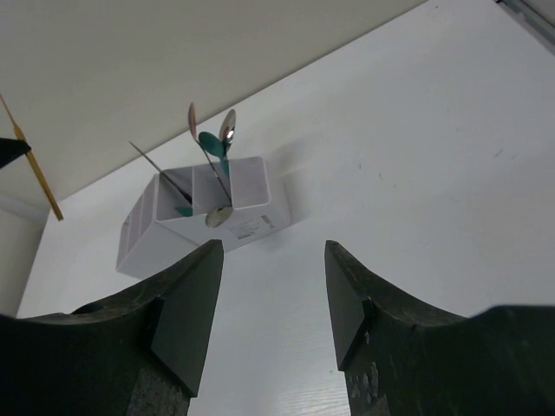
Question: So how far away from us is the spot at pixel (220, 180) in this picture, in cm? Leave out the unit.
Answer: 51.6

Question: What's the camera depth reading for the spot at pixel (147, 367), in cm? Leave out the unit.
Answer: 7.2

Question: What's the distance to the spot at pixel (260, 55) from the camera position, in cm? Leave out the unit.
Answer: 66.0

Question: Please report the distance between the lens and the spot at pixel (293, 322). I need it in cm. Leave out the unit.
Answer: 44.0

